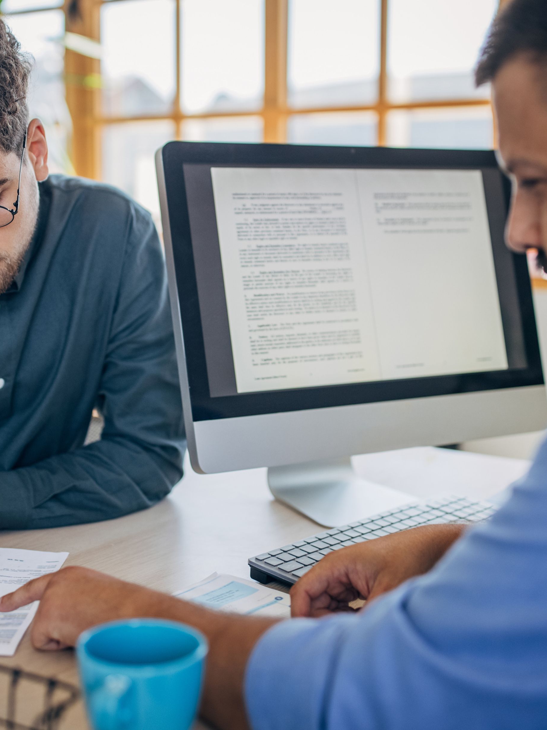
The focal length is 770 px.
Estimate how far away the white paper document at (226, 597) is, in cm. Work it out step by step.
Opposite edges: (179, 591), (289, 614)
True size ≈ 12.0 cm
Apparent size = √((289 - 179)² + (614 - 591)²) = 112 px
Depth = focal length · true size / apparent size = 770 · 12.0 / 112 = 82.5 cm
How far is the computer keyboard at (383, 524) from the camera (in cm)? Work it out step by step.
Opposite edges: (250, 577), (477, 500)
True size ≈ 30.4 cm
Apparent size = √((477 - 250)² + (577 - 500)²) = 240 px
Depth = focal length · true size / apparent size = 770 · 30.4 / 240 = 97.5 cm
